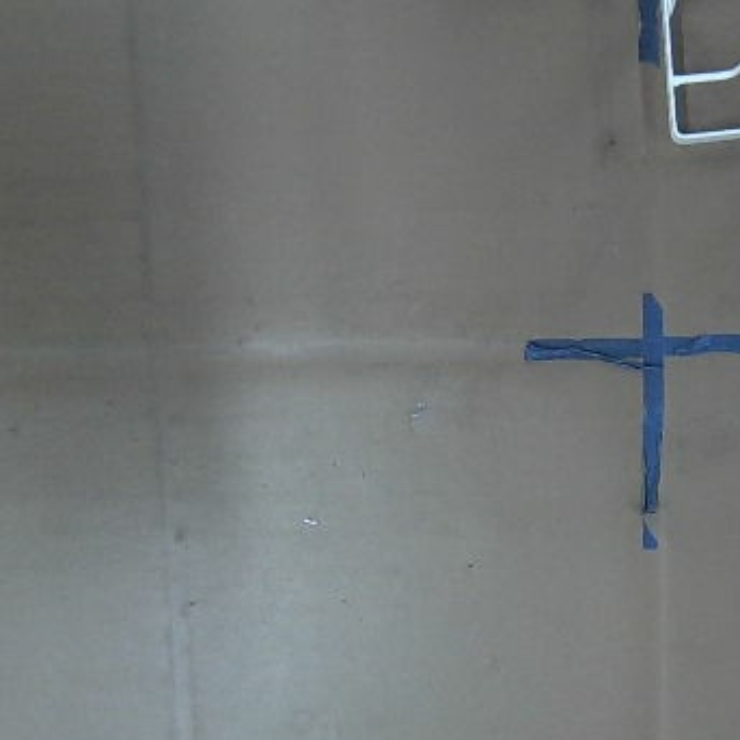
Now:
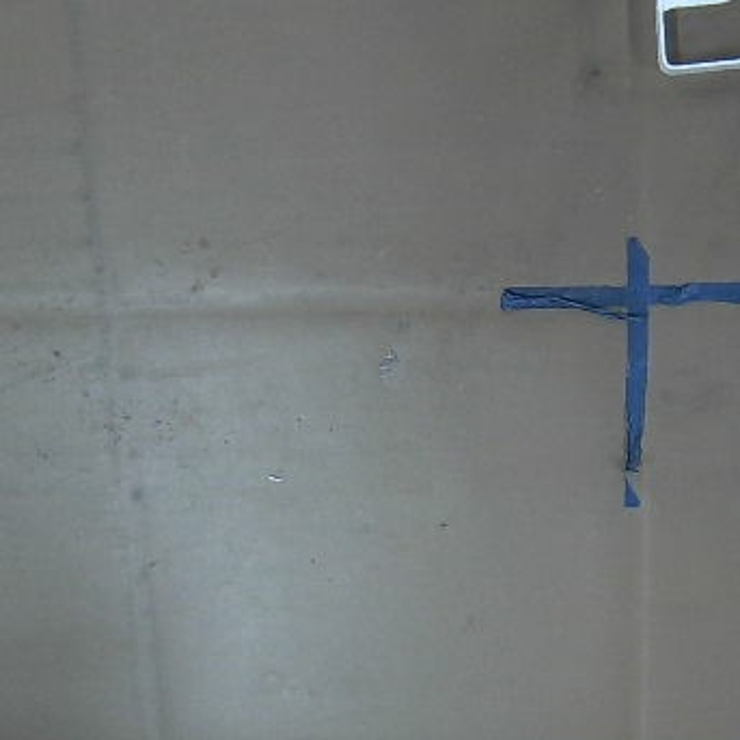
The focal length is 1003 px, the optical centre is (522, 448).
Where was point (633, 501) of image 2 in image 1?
[651, 543]
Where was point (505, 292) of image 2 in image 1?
[529, 344]
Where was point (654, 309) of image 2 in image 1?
[669, 359]
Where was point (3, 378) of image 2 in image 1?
[58, 426]
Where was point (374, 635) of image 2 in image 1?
[401, 674]
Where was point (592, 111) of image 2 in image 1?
[609, 177]
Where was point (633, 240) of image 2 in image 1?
[648, 295]
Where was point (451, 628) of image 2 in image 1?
[476, 667]
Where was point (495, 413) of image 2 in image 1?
[519, 458]
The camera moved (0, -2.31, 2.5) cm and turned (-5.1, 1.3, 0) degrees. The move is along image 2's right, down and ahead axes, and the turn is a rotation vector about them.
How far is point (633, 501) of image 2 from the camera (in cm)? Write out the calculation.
Same point in image 1: (651, 543)
Lens distortion: small
Without the rotation = (651, 543) rotated by (5.1, -1.3, 0) degrees = (627, 453)
Shift in y = 453 - 501 = -48 px
Pixels from centre = 453 - 448 = 5 px
Depth = (focal length × move down - pixels from centre × move ahead) / shift = (1003 × (-2.31) - 5 × 2.5) / (-48) = (-2316.93 - 12.5) / (-48) = -2329.43 / (-48) = 48.5 cm
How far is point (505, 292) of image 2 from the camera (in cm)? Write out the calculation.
Same point in image 1: (529, 344)
Lens distortion: small
Without the rotation = (529, 344) rotated by (5.1, -1.3, 0) degrees = (506, 253)
Shift in y = 253 - 292 = -39 px
Pixels from centre = 253 - 448 = -195 px
Depth = (focal length × move down - pixels from centre × move ahead) / shift = (1003 × (-2.31) - (-195) × 2.5) / (-39) = (-2316.93 - (-487.5)) / (-39) = -1829.43 / (-39) = 46.9 cm
